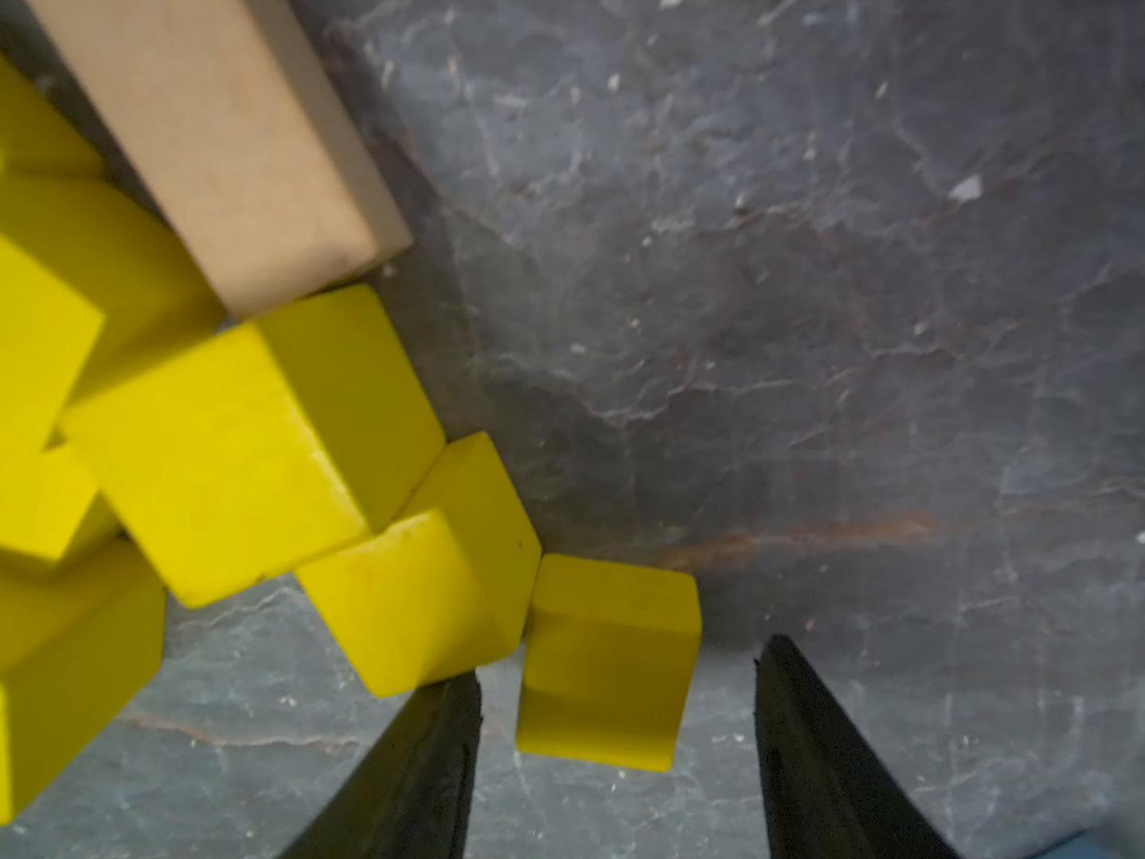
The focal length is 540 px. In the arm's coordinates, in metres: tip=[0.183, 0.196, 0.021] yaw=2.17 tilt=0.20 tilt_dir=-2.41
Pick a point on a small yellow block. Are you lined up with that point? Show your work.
Small yellow block: at (616, 625)
Spot straight below the gripper: (614, 687)
Offset right in the image ≈ 0.001 m
Offset up in the image ≈ 0.014 m
Image right, in the arm's axes = (cos(yaw), sin(yaw)) = (cos(2.17), sin(2.17)) = (-0.564, 0.826)
Image up, in the arm's axes = (-sin(yaw), cos(yaw)) = (-0.826, -0.564)
Move = offset right * image right + offset up * image up = 0.001 * (-0.564, 0.826) + 0.014 * (-0.826, -0.564) = (-0.012, -0.007) m
New position = tip + move = (0.183, 0.196) + (-0.012, -0.007) = (0.171, 0.189) m
Distance to move = sqrt((-0.012)^2 + (-0.007)^2) = 0.014 m
Lined up (within 0.02 m)? 0.014 < 0.02, so yes
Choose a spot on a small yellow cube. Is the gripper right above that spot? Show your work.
Small yellow cube: at (5, 661)
Spot straight below the gripper: (614, 687)
Offset right in the image ≈ -0.094 m
Offset up in the image ≈ 0.013 m
Image right, in the arm's axes = (cos(yaw), sin(yaw)) = (cos(2.17), sin(2.17)) = (-0.564, 0.826)
Image up, in the arm's axes = (-sin(yaw), cos(yaw)) = (-0.826, -0.564)
Move = offset right * image right + offset up * image up = -0.094 * (-0.564, 0.826) + 0.013 * (-0.826, -0.564) = (0.042, -0.085) m
New position = tip + move = (0.183, 0.196) + (0.042, -0.085) = (0.225, 0.111) m
Distance to move = sqrt(0.042^2 + (-0.085)^2) = 0.095 m
Lined up (within 0.02 m)? 0.095 >= 0.02, so no
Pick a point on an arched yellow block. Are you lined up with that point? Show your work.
Arched yellow block: at (32, 290)
Spot straight below the gripper: (614, 687)
Offset right in the image ≈ -0.074 m
Offset up in the image ≈ 0.067 m
Image right, in the arm's axes = (cos(yaw), sin(yaw)) = (cos(2.17), sin(2.17)) = (-0.564, 0.826)
Image up, in the arm's axes = (-sin(yaw), cos(yaw)) = (-0.826, -0.564)
Move = offset right * image right + offset up * image up = -0.074 * (-0.564, 0.826) + 0.067 * (-0.826, -0.564) = (-0.014, -0.099) m
New position = tip + move = (0.183, 0.196) + (-0.014, -0.099) = (0.169, 0.097) m
Distance to move = sqrt((-0.014)^2 + (-0.099)^2) = 0.100 m
Lined up (within 0.02 m)? 0.100 >= 0.02, so no
